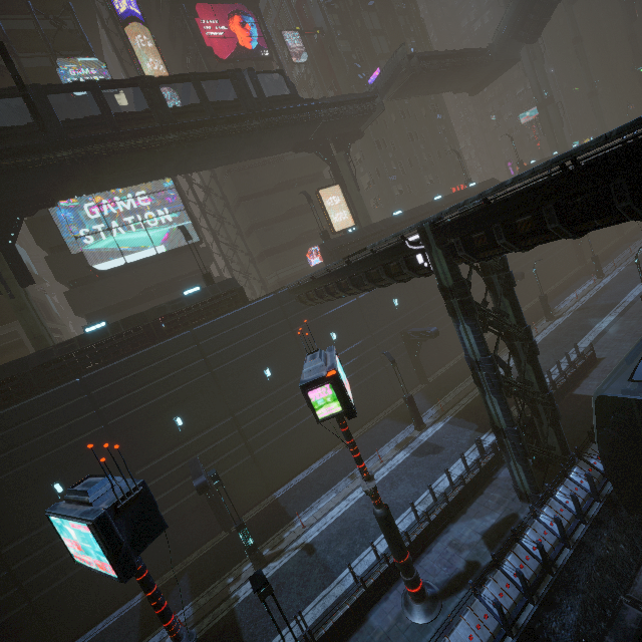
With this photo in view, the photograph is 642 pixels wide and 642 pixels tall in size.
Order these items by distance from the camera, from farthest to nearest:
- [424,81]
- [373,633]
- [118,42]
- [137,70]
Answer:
[118,42], [424,81], [137,70], [373,633]

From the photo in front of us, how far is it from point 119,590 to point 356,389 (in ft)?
58.6

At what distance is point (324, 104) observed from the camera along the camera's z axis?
25.4m

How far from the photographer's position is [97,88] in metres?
18.7

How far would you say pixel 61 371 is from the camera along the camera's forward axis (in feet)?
55.7

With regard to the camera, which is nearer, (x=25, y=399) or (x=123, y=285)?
(x=25, y=399)

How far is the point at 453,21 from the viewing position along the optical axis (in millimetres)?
68688

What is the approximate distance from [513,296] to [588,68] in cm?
7070

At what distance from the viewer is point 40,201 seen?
1958 centimetres

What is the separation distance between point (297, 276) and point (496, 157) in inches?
2562

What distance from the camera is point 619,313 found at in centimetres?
2486

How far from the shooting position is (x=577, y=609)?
9.91m

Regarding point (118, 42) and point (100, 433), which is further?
point (118, 42)

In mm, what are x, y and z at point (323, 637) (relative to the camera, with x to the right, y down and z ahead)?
(85, 10730, 10883)

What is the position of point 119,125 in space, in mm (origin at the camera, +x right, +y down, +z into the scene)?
(-11973, -11615, 19109)

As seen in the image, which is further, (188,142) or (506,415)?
(188,142)

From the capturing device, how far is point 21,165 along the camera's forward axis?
56.3 ft

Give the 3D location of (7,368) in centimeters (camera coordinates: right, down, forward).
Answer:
(-1595, 242, 1633)

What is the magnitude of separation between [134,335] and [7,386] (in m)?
6.01

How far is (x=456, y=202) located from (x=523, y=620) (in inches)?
1238

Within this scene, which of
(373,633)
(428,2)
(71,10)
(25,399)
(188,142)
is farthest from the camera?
(428,2)

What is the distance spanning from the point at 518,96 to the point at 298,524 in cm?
8474

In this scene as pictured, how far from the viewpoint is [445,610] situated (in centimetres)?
1072
